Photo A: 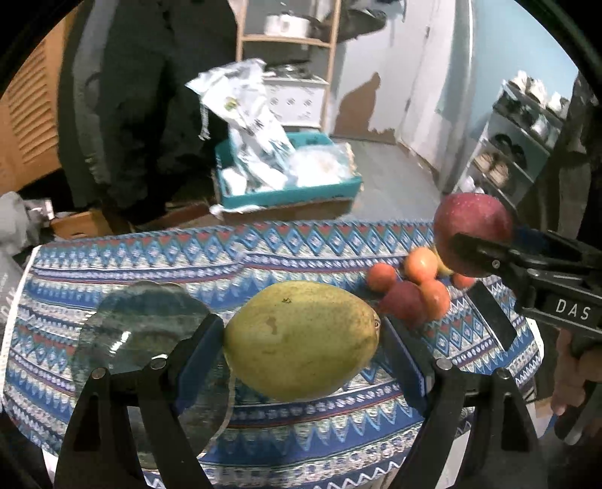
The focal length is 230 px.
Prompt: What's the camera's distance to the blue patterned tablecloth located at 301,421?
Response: Around 0.207 m.

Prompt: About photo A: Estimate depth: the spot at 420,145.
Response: 1.505 m or so.

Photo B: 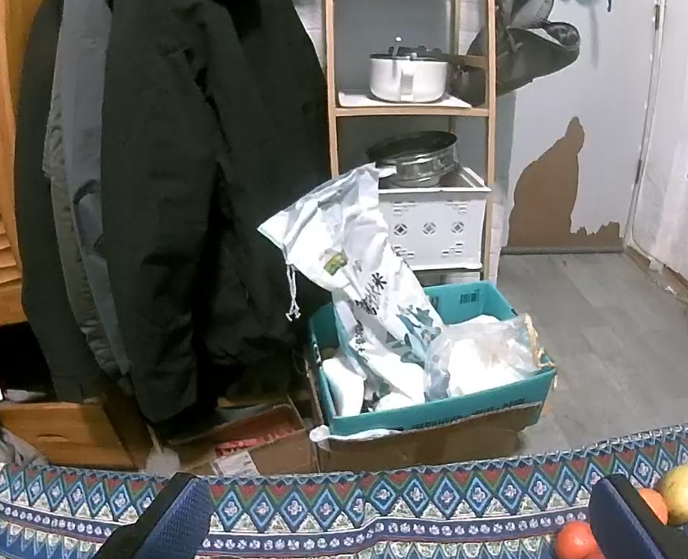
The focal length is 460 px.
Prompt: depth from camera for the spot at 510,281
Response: Roughly 1.609 m.

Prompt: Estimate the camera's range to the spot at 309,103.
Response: It's about 0.816 m away.

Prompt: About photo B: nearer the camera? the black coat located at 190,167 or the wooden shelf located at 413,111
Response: It looks like the black coat is nearer.

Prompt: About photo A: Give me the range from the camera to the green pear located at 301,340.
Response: Somewhere near 0.088 m.

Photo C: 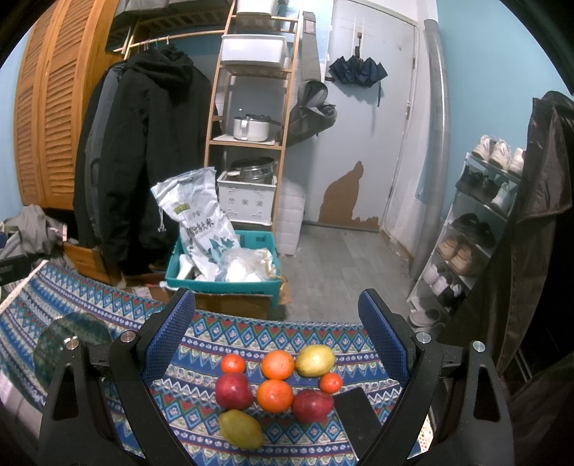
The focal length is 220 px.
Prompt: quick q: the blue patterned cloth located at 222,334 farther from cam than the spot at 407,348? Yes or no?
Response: Yes

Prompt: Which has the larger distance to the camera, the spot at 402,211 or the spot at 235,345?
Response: The farther one is the spot at 402,211.

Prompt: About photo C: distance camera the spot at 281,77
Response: I'd say 0.834 m.

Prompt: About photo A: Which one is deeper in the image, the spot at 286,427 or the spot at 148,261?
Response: The spot at 148,261 is more distant.

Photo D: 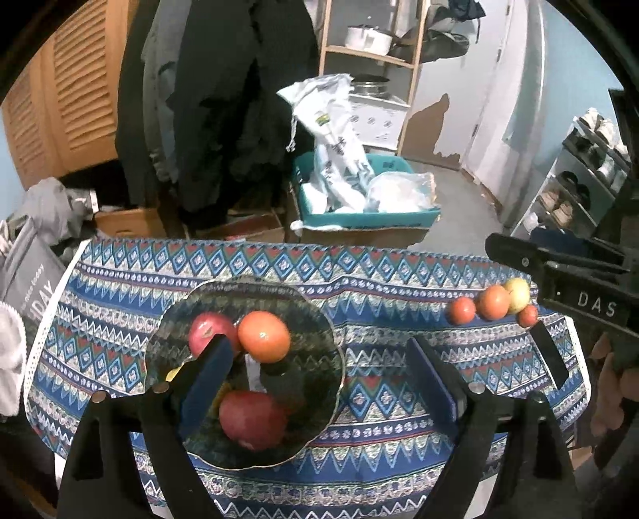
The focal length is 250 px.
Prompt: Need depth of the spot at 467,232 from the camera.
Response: The spot at 467,232 sits about 1.135 m away.

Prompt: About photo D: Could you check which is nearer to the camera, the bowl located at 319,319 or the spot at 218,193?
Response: The bowl located at 319,319, it seems.

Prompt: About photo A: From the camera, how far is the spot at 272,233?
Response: Roughly 0.366 m from the viewpoint.

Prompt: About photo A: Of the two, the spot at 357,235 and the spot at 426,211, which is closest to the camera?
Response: The spot at 357,235 is the nearer one.

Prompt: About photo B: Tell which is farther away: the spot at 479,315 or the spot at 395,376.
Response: The spot at 479,315, by depth.

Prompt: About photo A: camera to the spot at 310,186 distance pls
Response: Maybe 0.515 m.

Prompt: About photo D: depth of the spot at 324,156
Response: I'd say 0.514 m.

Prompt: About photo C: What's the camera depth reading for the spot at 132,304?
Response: Looks like 0.449 m.

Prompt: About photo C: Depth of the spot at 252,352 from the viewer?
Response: Somewhere near 0.416 m.

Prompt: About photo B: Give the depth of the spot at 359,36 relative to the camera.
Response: 0.974 m from the camera.

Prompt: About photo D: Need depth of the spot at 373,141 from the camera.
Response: It's about 0.699 m away.

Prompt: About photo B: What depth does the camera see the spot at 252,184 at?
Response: About 0.645 m from the camera.

